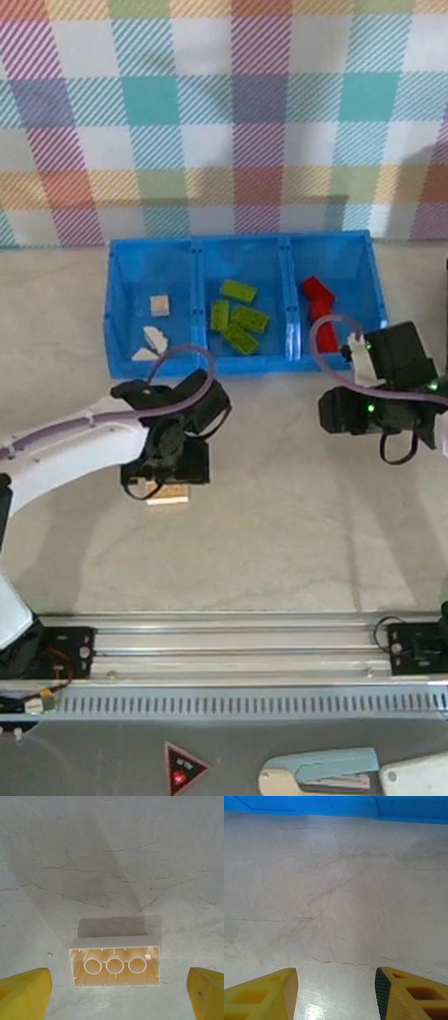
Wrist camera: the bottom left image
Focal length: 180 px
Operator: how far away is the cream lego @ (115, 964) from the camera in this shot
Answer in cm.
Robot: 13.5
